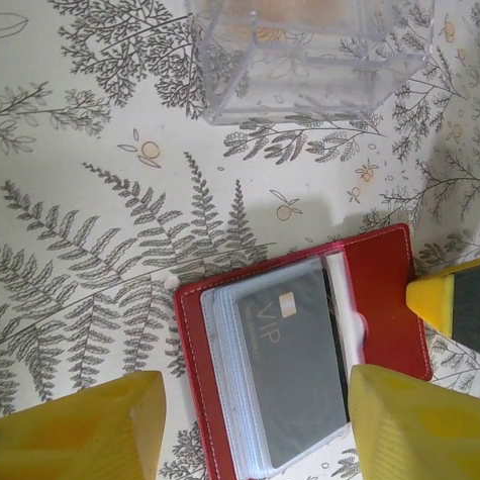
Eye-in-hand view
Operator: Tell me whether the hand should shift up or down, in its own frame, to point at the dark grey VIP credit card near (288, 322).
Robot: The gripper should go down.
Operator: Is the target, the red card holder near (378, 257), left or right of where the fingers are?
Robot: The answer is right.
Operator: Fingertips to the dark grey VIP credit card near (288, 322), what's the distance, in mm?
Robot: It's 98 millimetres.
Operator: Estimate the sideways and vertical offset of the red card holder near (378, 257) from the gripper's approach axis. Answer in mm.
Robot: The gripper should go 73 millimetres to the right and 37 millimetres down.
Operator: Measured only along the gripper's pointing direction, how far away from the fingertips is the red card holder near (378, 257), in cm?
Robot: Approx. 13.6 centimetres.
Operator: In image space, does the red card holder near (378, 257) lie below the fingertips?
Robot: No.
